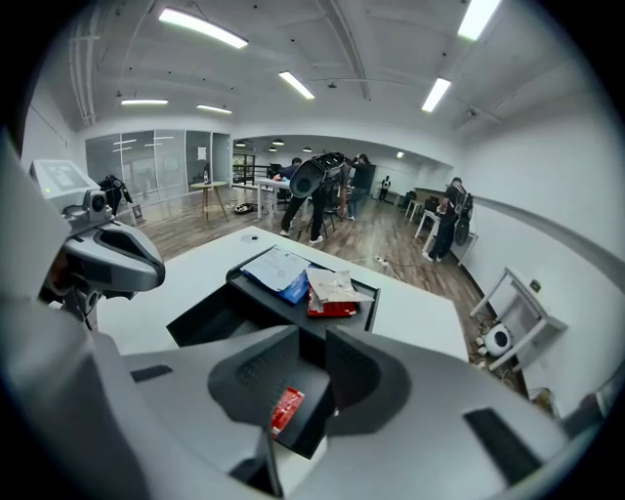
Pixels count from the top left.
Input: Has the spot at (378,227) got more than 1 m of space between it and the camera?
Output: yes
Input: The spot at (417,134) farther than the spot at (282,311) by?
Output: 2.434 m
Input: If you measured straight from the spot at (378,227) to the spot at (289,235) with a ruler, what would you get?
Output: 2.260 m
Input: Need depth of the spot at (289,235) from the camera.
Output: 2.275 m
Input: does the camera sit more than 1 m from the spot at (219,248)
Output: no
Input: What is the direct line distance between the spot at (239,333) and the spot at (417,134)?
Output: 4.772 m
